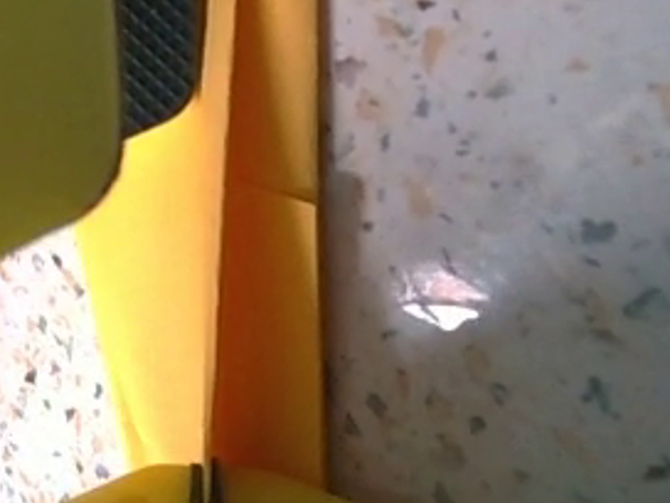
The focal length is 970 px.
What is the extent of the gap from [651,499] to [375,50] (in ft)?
0.124

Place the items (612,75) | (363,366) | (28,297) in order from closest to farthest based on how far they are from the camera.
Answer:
1. (612,75)
2. (363,366)
3. (28,297)

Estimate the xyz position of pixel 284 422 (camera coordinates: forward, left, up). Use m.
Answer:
(0.091, 0.005, -0.016)

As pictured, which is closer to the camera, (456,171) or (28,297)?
(456,171)

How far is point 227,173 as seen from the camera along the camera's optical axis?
0.286 feet

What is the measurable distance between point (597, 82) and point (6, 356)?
92 millimetres

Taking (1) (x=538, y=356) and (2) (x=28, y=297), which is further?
(2) (x=28, y=297)

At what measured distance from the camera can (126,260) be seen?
0.102 metres

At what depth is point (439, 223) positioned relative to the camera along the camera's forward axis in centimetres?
7.7

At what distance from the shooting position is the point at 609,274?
0.069 m

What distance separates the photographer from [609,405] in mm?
71

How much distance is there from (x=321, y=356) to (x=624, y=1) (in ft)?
0.131

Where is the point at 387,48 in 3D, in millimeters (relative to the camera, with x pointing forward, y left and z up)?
(76, -4, 16)

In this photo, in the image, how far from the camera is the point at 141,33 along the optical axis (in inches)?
3.28

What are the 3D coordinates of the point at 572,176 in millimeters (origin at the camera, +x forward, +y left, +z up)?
(69, -16, 5)

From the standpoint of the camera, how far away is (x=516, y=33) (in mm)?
69

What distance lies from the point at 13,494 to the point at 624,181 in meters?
0.103

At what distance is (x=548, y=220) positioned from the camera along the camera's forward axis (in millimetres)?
71

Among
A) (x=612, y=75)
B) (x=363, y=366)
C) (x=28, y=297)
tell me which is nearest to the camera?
(x=612, y=75)

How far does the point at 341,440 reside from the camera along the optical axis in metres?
0.090

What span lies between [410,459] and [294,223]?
22mm
